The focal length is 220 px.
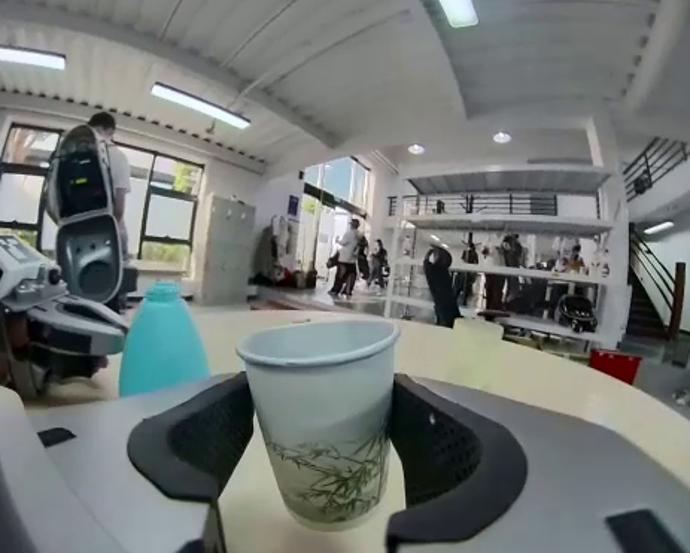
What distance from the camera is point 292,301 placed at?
11.849 ft

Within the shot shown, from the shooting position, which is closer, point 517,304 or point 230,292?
point 517,304

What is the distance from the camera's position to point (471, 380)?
31.3 centimetres

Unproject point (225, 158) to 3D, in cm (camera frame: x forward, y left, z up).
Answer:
(351.0, 218.0, 220.2)

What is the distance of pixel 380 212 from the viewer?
620.6 cm

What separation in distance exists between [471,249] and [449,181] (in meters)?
0.90

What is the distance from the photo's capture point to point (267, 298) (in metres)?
4.15

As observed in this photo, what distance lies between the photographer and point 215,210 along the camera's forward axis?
3.18 metres

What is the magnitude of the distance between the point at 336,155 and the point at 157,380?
3785 millimetres

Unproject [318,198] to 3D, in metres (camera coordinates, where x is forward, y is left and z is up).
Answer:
(5.184, 0.623, 1.866)

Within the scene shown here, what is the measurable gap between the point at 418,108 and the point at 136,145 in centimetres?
422.9

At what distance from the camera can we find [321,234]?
537.1cm

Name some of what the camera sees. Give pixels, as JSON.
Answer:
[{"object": "cup", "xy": [319, 371]}]

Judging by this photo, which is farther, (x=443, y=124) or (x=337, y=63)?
(x=443, y=124)

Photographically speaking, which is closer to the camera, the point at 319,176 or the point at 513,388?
the point at 513,388

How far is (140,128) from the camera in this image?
2224 mm

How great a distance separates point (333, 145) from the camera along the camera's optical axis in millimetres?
3166

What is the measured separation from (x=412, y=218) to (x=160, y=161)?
4064 mm
